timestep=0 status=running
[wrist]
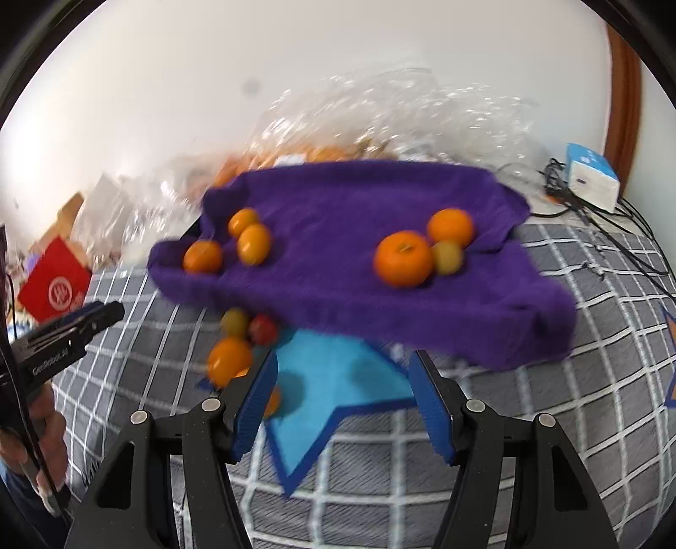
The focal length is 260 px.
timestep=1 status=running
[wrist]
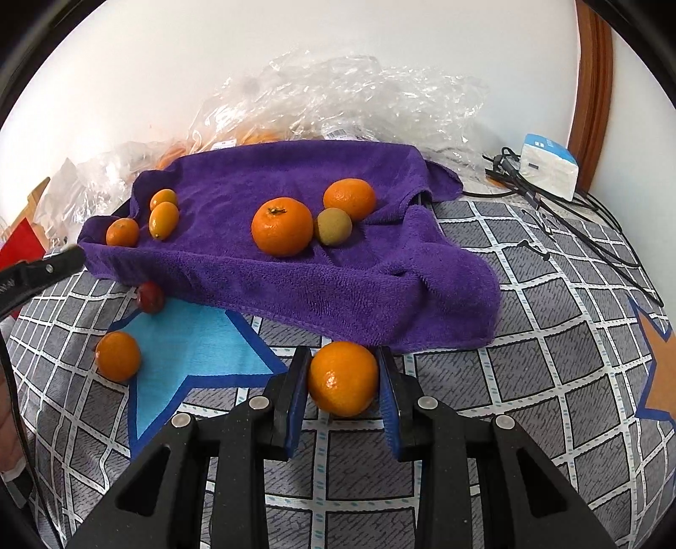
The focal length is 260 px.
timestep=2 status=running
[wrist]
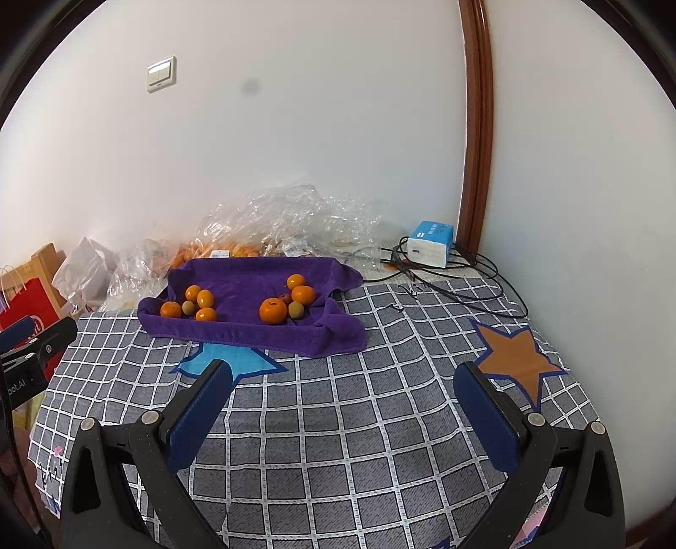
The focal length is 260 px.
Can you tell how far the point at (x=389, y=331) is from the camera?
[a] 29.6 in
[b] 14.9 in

[b] 14.9 in

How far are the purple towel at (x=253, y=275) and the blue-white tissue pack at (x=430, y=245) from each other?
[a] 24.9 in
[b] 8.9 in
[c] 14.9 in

[c] 14.9 in

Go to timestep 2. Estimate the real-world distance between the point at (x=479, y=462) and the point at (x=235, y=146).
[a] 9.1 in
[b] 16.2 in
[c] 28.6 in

[c] 28.6 in

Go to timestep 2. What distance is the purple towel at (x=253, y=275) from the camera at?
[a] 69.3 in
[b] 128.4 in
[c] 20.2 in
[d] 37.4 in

[c] 20.2 in

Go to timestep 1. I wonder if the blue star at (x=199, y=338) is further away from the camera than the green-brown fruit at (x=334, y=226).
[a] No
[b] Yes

[a] No

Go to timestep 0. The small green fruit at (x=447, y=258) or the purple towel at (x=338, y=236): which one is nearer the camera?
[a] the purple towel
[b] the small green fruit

[b] the small green fruit

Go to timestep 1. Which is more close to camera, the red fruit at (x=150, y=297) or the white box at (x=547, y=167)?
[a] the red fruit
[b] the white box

[a] the red fruit

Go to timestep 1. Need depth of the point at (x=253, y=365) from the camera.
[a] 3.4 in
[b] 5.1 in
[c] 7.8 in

[b] 5.1 in

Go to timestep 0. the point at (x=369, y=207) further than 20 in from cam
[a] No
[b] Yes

[a] No

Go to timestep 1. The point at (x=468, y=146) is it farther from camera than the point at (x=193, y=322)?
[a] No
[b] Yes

[b] Yes

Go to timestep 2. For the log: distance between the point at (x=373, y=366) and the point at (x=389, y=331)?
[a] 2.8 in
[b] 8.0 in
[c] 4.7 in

[a] 2.8 in

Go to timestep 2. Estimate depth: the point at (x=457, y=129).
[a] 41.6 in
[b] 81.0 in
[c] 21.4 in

[c] 21.4 in

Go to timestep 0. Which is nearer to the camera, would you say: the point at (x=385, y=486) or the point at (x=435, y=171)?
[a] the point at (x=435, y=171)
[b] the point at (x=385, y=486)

[b] the point at (x=385, y=486)

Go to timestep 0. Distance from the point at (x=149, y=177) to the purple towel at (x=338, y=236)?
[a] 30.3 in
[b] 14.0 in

[b] 14.0 in

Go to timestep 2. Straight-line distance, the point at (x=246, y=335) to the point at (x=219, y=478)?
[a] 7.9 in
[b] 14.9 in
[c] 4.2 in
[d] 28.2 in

[a] 7.9 in

